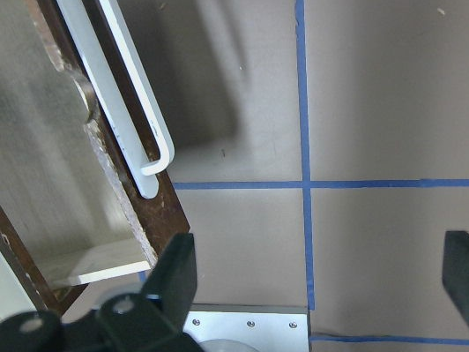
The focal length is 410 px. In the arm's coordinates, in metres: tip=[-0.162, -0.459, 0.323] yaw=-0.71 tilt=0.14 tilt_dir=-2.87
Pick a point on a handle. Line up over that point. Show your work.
Handle: at (136, 70)
Going straight down, the gripper lands at: (328, 81)
Offset right in the image ≈ -0.143 m
Offset up in the image ≈ 0.039 m
Image right, in the arm's axes = (cos(yaw), sin(yaw)) = (cos(-0.71), sin(-0.71)) = (0.758, -0.652)
Image up, in the arm's axes = (-sin(yaw), cos(yaw)) = (0.652, 0.758)
Move = offset right × image right + offset up × image up = -0.143 × (0.758, -0.652) + 0.039 × (0.652, 0.758) = (-0.083, 0.123) m
Goal = tip + move = (-0.162, -0.459) + (-0.083, 0.123) = (-0.245, -0.336) m
Distance to move = √((-0.083)² + 0.123²) = 0.148 m
Lined up before the move (within 0.02 m)? 0.148 ≥ 0.02, so no
